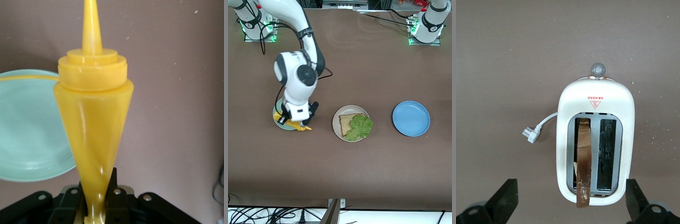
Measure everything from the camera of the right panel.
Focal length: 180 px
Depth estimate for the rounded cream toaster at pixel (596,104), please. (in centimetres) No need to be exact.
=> 28 cm
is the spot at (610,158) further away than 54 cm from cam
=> no
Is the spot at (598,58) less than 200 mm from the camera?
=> no
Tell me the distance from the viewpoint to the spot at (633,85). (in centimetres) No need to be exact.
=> 43 cm
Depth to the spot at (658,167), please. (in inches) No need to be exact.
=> 18 in
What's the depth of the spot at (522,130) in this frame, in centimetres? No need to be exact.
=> 48 cm
